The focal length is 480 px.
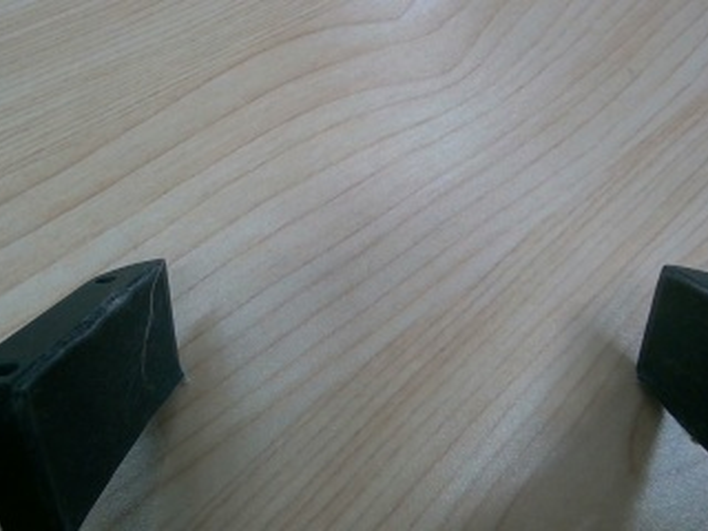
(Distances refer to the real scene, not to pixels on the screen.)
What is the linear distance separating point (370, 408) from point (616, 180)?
0.259 ft

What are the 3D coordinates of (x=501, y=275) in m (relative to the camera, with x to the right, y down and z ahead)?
(0.032, 0.002, 0.103)

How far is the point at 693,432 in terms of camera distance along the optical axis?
0.073 meters

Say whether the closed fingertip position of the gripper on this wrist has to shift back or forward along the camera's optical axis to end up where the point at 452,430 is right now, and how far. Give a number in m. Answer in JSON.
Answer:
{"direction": "back", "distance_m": 0.022}

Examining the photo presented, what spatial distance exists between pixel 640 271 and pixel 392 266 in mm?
54

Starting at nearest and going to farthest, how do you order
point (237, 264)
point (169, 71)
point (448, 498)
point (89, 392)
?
point (89, 392) < point (448, 498) < point (237, 264) < point (169, 71)

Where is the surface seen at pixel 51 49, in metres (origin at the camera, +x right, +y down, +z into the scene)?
(-0.085, -0.061, 0.134)

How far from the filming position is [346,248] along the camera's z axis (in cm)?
10.6

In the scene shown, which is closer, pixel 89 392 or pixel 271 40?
pixel 89 392

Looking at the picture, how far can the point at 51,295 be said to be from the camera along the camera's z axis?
0.103 meters

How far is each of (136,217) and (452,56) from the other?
92 millimetres

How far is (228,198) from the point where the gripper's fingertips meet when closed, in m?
0.047

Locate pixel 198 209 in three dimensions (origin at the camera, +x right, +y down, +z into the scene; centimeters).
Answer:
(-3.6, -1.3, 11.1)

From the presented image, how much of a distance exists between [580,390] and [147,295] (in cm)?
8.1

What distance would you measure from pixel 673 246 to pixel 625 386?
35mm

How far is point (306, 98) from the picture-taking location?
0.125m

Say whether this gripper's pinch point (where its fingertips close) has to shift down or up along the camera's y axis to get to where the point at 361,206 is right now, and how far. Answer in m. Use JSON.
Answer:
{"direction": "up", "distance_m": 0.020}

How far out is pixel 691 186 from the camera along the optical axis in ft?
0.366

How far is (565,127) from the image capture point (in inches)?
4.70

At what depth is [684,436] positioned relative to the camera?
8.9 centimetres

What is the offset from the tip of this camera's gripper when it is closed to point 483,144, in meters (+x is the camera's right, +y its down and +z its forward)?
(0.020, -0.036, 0.005)

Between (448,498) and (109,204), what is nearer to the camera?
(448,498)

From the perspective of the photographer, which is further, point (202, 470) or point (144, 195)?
point (144, 195)

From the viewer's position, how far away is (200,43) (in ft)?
0.440

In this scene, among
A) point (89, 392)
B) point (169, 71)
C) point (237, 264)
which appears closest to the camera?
point (89, 392)

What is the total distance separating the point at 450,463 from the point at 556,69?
105 mm

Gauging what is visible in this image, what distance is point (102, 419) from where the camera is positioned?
0.217 feet
